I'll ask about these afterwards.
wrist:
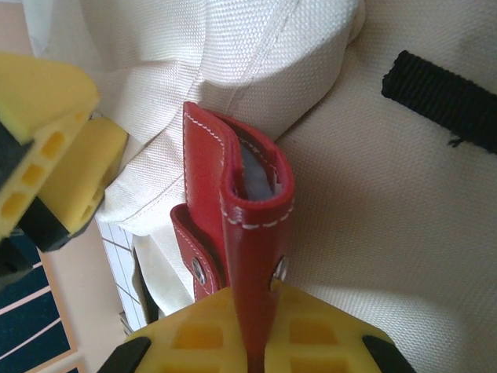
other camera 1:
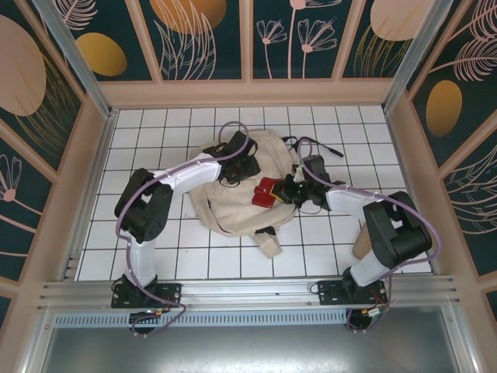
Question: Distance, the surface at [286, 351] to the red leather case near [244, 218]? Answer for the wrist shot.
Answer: roughly 27 mm

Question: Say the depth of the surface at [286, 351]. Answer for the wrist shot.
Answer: Estimated at 58 mm.

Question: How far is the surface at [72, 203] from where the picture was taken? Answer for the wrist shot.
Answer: The surface at [72, 203] sits about 160 mm away.

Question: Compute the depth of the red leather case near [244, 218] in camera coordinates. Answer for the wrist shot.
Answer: Around 52 mm.

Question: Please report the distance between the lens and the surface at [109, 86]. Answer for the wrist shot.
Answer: It's about 154 mm away.

